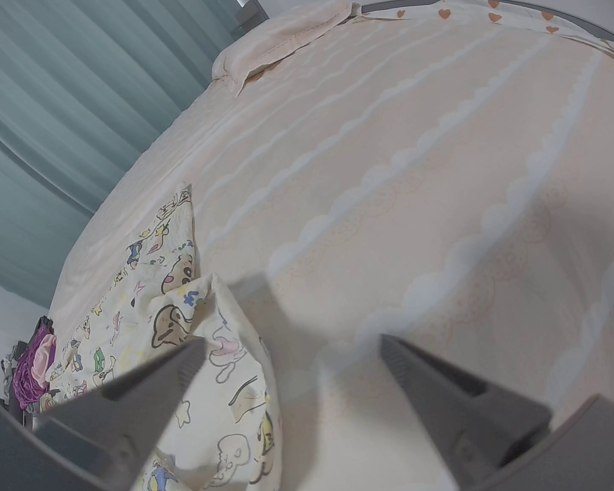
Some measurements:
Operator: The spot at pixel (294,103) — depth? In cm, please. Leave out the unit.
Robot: 27.3
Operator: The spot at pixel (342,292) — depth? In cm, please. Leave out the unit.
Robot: 12.2
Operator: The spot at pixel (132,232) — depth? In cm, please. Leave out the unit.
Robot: 34.4
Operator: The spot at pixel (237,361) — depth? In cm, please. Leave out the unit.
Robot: 12.6
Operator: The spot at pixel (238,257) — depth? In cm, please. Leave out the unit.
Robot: 17.4
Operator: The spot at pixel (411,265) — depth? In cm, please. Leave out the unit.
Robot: 11.1
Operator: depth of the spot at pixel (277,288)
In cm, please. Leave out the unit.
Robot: 14.2
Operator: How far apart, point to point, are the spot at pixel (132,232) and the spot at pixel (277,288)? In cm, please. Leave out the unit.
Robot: 37.9
